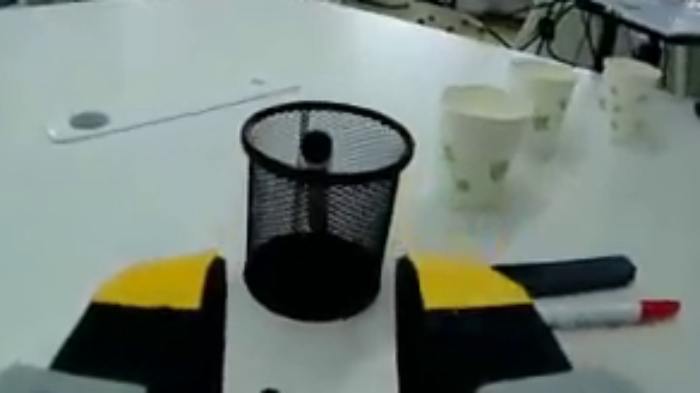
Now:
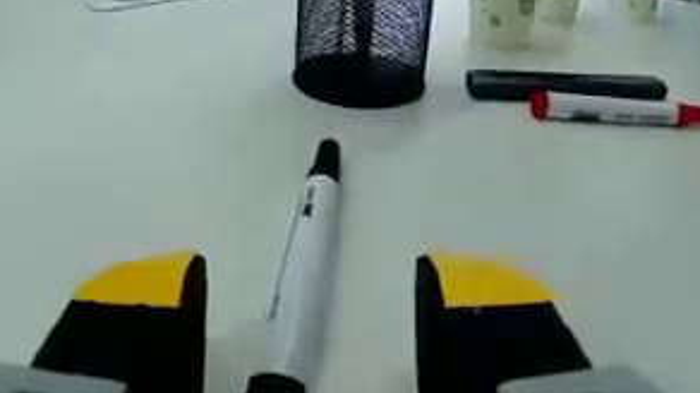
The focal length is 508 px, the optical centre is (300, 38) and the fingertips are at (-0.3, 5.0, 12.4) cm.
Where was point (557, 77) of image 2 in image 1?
[522, 269]
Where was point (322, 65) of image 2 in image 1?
[274, 255]
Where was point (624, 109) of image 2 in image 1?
[584, 315]
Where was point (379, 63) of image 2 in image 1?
[334, 255]
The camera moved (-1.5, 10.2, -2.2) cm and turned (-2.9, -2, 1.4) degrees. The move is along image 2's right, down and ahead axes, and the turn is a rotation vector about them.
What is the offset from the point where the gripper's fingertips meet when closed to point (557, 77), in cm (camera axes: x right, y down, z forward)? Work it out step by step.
Match in image 1: (522, 269)
Lens distortion: too large to triangulate
Depth: about 28.8 cm
Right of the camera: about 16.0 cm
Down from the camera: about 2.5 cm
From the fingertips = (right, down, depth) - fingertips = (16.0, 2.5, 28.8) - (-0.3, 5.0, 12.4) = (16.3, -2.5, 16.4) cm
Between the fingers? no
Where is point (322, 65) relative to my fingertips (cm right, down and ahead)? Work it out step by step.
Match in image 1: (274, 255)
Lens distortion: too large to triangulate
Depth: about 28.1 cm
Right of the camera = (x - centre x) * depth / focal length = (322 - 300) * 28.1 / 508 = 1.2 cm
Down from the camera = (y - centre y) * depth / focal length = (65 - 38) * 28.1 / 508 = 1.5 cm
From the fingertips = (right, down, depth) - fingertips = (1.2, 1.5, 28.1) - (-0.3, 5.0, 12.4) = (1.5, -3.5, 15.7) cm
Between the fingers? no
